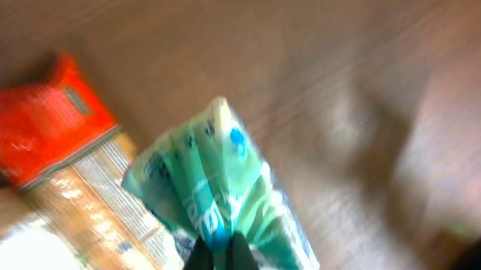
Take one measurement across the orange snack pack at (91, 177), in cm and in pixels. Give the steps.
True size: about 8.1 cm
Opposite edges: (49, 218), (130, 140)
Size in pixels = sqrt((130 - 49)^2 + (218 - 140)^2) = 112 px
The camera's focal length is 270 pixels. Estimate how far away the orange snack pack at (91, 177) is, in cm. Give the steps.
Distance from the camera = focal length * true size / size in pixels = 270 * 8.1 / 112 = 19.5 cm
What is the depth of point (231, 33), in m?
0.25
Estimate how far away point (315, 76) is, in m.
0.28
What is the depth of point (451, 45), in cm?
33.0
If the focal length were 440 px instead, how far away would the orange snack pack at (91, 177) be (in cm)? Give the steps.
Distance from the camera = focal length * true size / size in pixels = 440 * 8.1 / 112 = 31.8 cm
